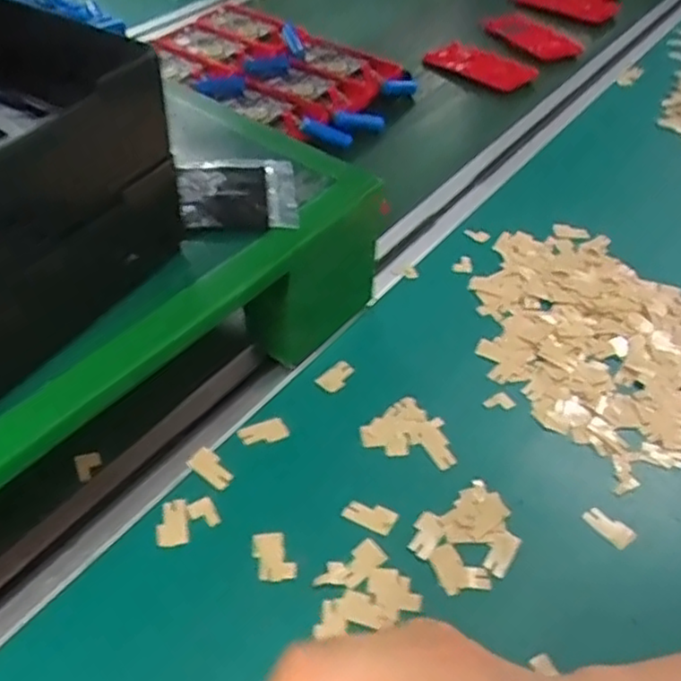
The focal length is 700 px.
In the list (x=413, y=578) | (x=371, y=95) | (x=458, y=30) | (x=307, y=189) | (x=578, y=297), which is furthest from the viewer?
(x=458, y=30)

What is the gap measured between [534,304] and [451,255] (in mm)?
78

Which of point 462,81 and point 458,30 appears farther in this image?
point 458,30

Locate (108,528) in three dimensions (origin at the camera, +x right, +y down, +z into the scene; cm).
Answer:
(-12.7, 10.3, 38.7)

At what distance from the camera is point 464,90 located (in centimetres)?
77.7

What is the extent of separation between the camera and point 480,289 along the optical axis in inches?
20.95

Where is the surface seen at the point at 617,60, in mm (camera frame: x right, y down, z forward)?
(307, -310, 779)

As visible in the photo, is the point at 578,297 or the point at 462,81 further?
the point at 462,81

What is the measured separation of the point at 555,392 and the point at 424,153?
500 mm

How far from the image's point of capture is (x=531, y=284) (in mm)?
541

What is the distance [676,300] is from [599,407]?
127 millimetres

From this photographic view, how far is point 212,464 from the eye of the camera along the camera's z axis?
418 millimetres

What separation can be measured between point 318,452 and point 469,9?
102.2cm

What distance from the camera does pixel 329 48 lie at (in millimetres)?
770

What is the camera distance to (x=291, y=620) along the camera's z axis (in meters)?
0.362

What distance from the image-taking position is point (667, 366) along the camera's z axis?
481mm

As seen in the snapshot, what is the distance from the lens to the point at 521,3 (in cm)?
105.1

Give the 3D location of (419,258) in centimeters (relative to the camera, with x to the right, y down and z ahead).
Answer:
(6.2, -6.5, 55.3)

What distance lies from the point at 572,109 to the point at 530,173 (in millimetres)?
138

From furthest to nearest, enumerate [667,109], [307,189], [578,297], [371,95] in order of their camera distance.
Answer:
[667,109] > [371,95] > [578,297] > [307,189]

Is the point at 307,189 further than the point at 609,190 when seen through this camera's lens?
No

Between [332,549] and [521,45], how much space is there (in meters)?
0.703

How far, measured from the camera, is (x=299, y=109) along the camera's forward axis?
67.6 cm
